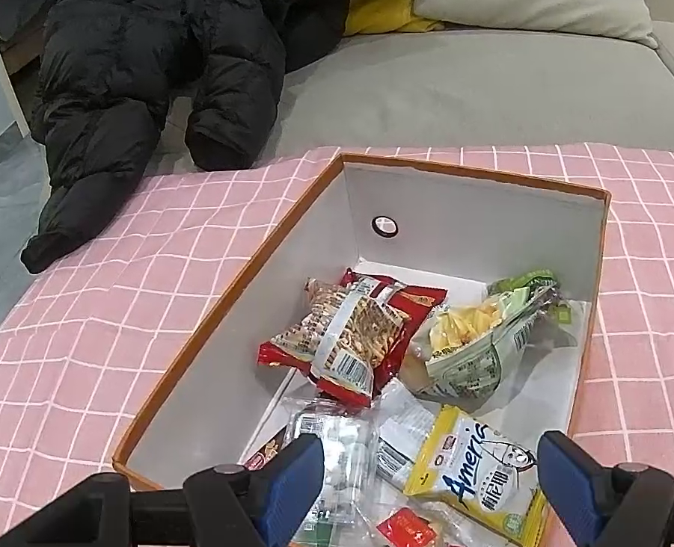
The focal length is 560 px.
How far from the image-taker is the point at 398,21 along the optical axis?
91.8 cm

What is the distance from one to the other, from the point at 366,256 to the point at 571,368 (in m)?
0.209

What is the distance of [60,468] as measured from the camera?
0.388 m

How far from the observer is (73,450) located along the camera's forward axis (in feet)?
1.304

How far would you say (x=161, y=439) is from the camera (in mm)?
293

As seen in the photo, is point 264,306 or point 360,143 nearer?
point 264,306

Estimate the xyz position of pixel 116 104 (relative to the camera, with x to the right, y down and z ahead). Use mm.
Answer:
(-297, -222, 675)

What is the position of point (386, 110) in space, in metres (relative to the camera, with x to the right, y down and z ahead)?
(0.062, -0.221, 0.732)

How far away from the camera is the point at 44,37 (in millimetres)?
705

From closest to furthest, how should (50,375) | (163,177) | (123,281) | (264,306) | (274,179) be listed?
(264,306) < (50,375) < (123,281) < (274,179) < (163,177)

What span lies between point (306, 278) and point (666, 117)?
0.575 m

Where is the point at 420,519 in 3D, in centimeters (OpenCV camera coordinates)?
(4.2, 13.3, 27.8)

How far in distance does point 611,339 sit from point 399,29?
2.393ft

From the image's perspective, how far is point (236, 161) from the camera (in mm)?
673

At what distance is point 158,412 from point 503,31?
0.868 metres

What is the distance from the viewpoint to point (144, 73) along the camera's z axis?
2.208 ft

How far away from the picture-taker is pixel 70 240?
60.0cm

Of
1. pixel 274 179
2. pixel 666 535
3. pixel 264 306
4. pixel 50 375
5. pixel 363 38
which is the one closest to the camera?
pixel 666 535

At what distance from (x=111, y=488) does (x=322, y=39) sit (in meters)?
0.897

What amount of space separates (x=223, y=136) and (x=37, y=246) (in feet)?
0.859

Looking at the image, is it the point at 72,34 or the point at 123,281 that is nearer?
the point at 123,281

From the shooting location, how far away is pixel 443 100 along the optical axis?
2.391 ft

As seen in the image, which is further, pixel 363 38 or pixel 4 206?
pixel 4 206
